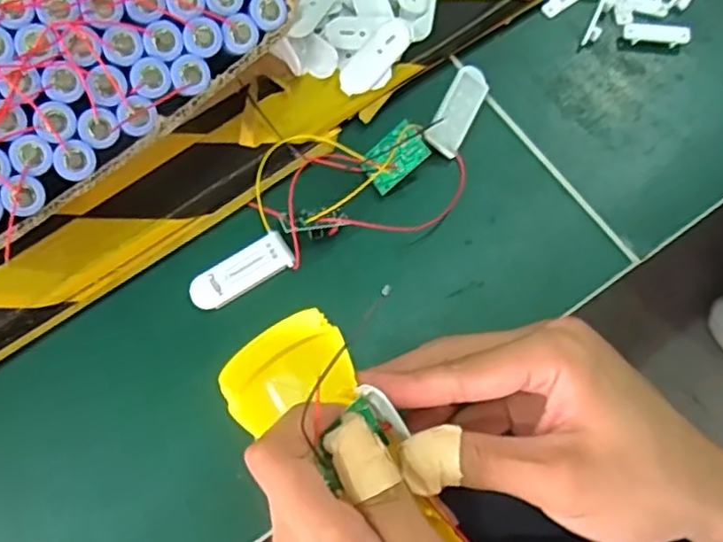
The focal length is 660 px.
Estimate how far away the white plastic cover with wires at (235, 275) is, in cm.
35.7
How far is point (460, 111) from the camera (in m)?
0.376
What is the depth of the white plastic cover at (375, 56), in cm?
37.3
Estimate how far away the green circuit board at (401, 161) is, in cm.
36.4
